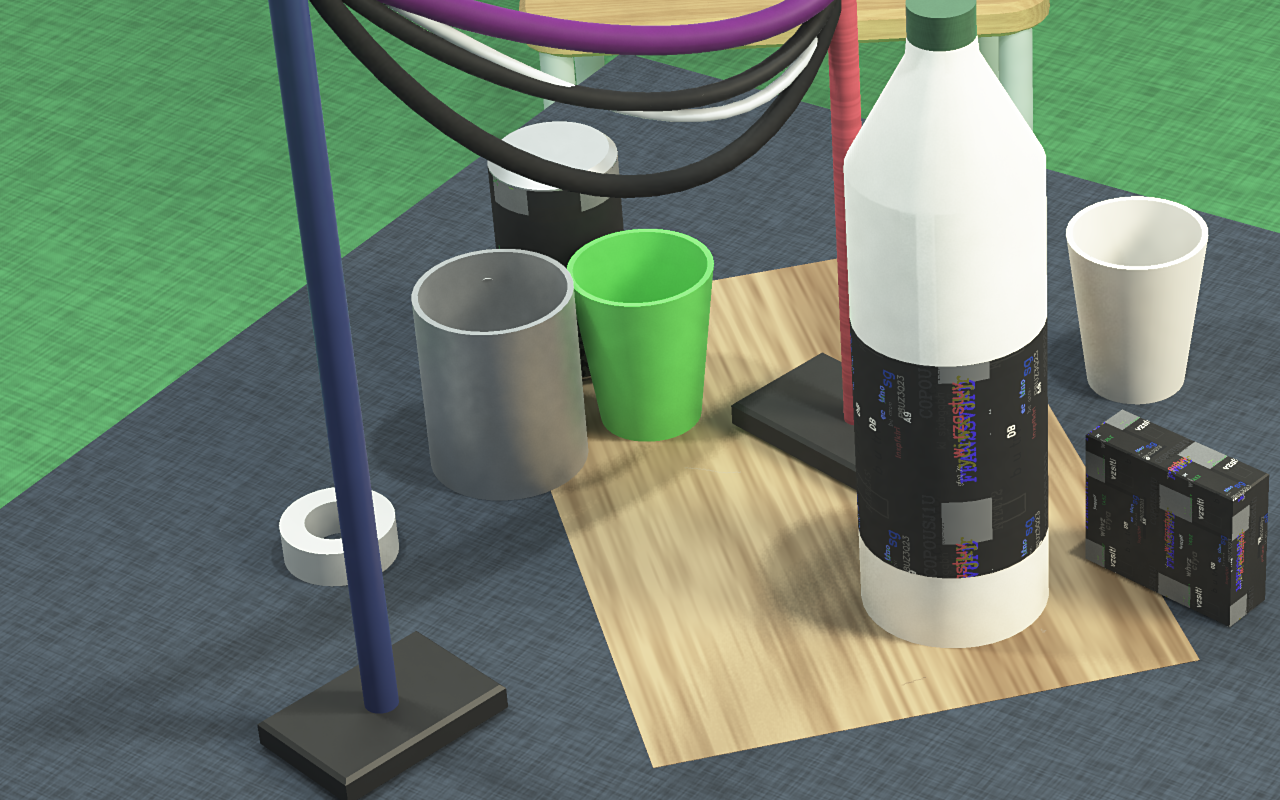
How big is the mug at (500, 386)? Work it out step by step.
Real size ~ 12.5 cm
Edge pixels: (488, 250), (511, 499)
Apparent size = sqrt((511 - 488)**2 + (499 - 250)**2) = 250 px
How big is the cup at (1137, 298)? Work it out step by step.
Real size ~ 10.4 cm
Edge pixels: (1137, 197), (1137, 403)
Apparent size = 403 - 197 = 206 px
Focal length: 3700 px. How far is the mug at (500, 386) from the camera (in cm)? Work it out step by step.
Depth = focal length * real size / apparent size = 3700 * 12.5 / 250 = 185.0 cm
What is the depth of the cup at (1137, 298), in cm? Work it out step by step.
Depth = focal length * real size / apparent size = 3700 * 10.4 / 206 = 186.8 cm
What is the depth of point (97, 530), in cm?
182.5
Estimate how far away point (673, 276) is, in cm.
186.4
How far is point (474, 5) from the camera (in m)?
1.540
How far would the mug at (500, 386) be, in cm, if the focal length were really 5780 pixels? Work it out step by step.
Depth = focal length * real size / apparent size = 5780 * 12.5 / 250 = 289.0 cm
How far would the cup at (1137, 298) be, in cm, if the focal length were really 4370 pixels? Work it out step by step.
Depth = focal length * real size / apparent size = 4370 * 10.4 / 206 = 220.6 cm
